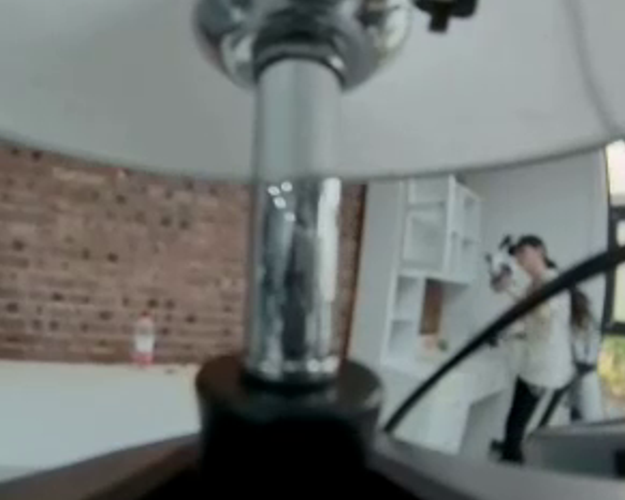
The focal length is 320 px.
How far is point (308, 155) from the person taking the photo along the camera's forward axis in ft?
0.25

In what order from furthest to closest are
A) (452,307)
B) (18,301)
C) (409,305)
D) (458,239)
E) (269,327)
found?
(452,307) → (458,239) → (409,305) → (18,301) → (269,327)

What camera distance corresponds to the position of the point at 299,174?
0.07 metres

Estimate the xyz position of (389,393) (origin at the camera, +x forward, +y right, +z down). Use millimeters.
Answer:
(1538, 400, 716)

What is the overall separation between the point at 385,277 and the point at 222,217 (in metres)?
0.89

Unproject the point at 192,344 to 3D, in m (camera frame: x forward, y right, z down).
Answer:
(1.309, -0.520, 0.413)

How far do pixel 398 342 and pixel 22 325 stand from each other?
181.6 cm

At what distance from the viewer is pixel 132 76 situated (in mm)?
112

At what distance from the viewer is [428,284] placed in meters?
2.30

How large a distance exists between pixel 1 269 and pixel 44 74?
125.3cm

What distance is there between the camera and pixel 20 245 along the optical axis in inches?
35.20

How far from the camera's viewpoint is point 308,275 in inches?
2.82

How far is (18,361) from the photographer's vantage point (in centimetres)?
86.9

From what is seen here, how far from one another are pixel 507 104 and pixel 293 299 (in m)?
0.13

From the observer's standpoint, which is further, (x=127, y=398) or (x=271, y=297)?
(x=127, y=398)

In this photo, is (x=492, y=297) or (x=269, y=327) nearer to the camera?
(x=269, y=327)

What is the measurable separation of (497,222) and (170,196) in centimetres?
221.9

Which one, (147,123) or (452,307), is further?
(452,307)

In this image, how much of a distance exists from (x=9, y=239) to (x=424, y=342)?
2.41 m

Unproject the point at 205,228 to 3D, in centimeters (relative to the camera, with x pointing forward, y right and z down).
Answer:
(134.9, -46.2, -9.7)

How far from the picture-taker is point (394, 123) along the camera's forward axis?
14.3 centimetres

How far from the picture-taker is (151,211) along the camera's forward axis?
1.21m

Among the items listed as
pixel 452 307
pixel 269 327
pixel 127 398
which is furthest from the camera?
pixel 452 307
